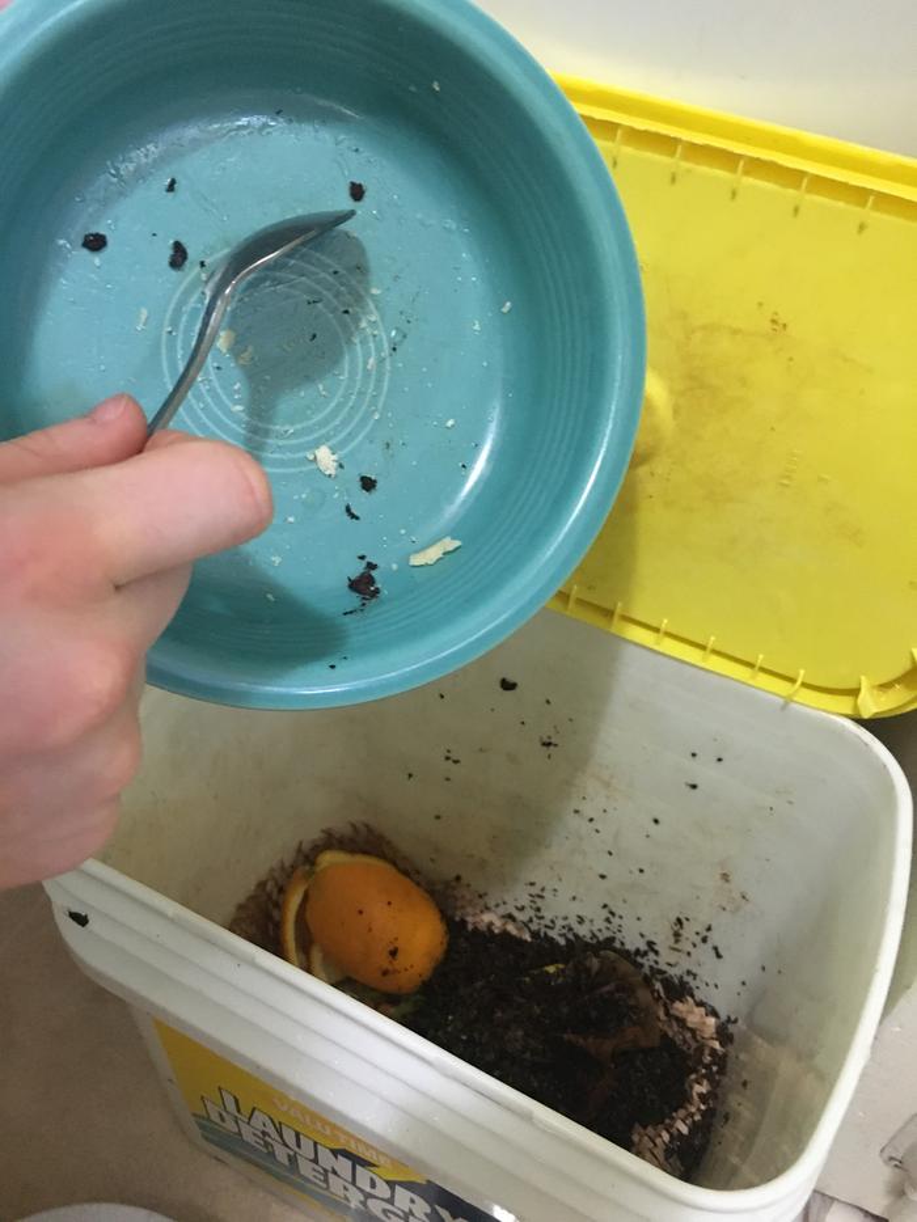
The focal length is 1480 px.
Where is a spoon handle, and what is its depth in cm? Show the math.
Position in the image: (193, 362)
Edges: (148, 439), (228, 291)
Apparent size = sqrt((228 - 148)^2 + (439 - 291)^2) = 168 px
Physical size ≈ 4.6 cm
Depth = focal length * physical size / apparent size = 1480 * 4.6 / 168 = 40.5 cm
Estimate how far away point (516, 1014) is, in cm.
59.3
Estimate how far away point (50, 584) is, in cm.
30.9
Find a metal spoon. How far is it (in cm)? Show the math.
Position in the image: (231, 282)
Edges: (147, 434), (351, 208)
Apparent size = sqrt((351 - 147)^2 + (434 - 208)^2) = 304 px
Physical size ≈ 8.6 cm
Depth = focal length * physical size / apparent size = 1480 * 8.6 / 304 = 41.9 cm
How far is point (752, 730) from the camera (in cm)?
53.3
